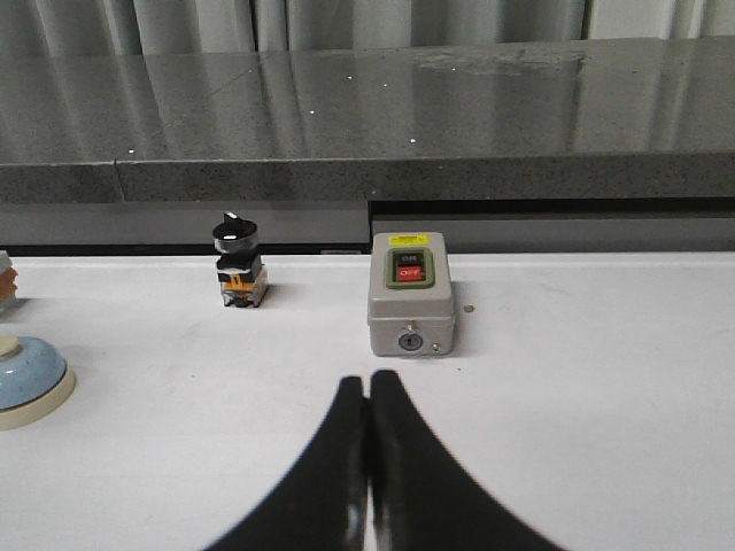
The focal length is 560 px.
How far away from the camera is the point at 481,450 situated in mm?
322

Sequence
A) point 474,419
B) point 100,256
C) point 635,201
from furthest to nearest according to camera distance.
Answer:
1. point 100,256
2. point 635,201
3. point 474,419

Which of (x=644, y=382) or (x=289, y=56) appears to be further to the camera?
(x=289, y=56)

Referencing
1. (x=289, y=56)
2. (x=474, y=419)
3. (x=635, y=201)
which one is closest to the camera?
(x=474, y=419)

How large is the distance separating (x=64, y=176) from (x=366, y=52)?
2.006 feet

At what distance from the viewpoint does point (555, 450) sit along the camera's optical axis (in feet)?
1.046

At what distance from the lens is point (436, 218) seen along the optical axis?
51.5cm

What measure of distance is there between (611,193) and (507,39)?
2.168ft

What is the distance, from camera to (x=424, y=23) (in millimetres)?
1042

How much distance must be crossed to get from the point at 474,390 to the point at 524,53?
2.290 feet

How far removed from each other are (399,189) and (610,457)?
0.872ft

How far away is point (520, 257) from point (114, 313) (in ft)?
1.154

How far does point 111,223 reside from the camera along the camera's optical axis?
0.542 m

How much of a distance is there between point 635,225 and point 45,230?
21.65 inches

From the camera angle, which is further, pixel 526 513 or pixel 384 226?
pixel 384 226

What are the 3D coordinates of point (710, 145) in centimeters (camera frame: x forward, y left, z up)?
(46.6, -28.3, 9.6)

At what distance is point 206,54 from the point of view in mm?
1027

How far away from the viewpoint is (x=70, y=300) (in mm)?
487

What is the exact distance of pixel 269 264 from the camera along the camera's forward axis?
52.4cm

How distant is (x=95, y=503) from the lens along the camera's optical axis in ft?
0.993

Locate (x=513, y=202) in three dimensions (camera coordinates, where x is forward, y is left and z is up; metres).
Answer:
(0.504, -0.134, 0.053)

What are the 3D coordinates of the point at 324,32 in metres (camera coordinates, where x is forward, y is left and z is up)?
(1.051, 0.073, 0.424)
